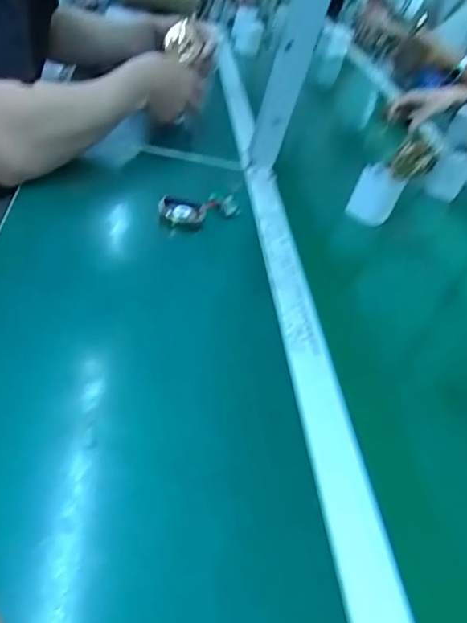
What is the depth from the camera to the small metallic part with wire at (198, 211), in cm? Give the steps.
Opposite edges: (158, 211), (238, 211)
Actual span across the line of sight ≈ 10.0 cm
Span in pixels = 238 - 158 = 80 px
Focal length ≈ 540 px
Depth = focal length * actual span / span in pixels = 540 * 10.0 / 80 = 67.5 cm
